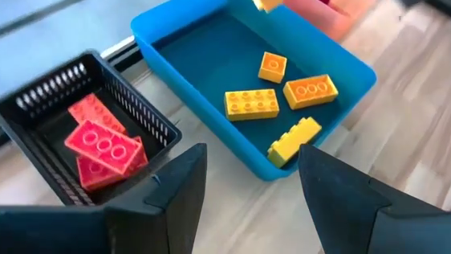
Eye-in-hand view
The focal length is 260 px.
Q1. does the tool need to go right to center on the black bin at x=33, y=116
A1. No

